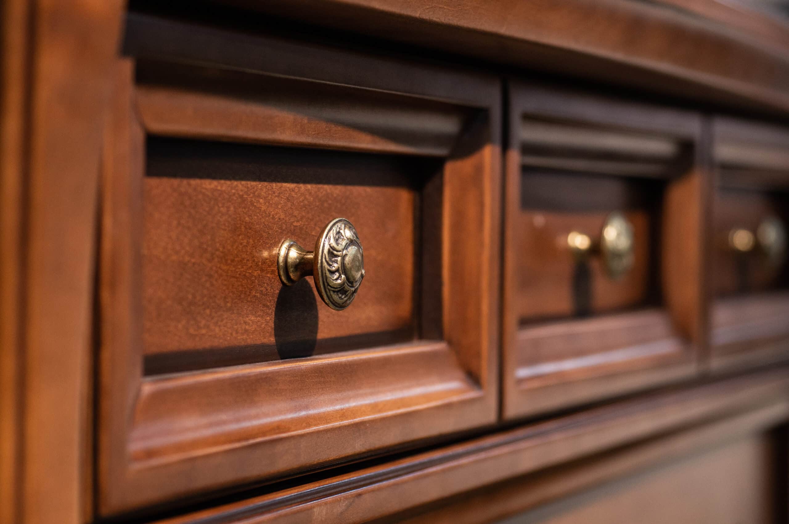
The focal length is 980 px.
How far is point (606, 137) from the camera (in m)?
0.425
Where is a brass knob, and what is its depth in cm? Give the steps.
Pixel: (327, 263)
Endpoints: (277, 259), (364, 267)
Size in the image = √((364 − 277)² + (267 − 259)²) = 87 px
Actual size ≈ 2.8 cm
Distance from the camera = focal length × actual size / size in the image = 980 × 2.8 / 87 = 31.5 cm
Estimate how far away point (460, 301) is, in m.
0.368
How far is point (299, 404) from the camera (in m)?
0.316
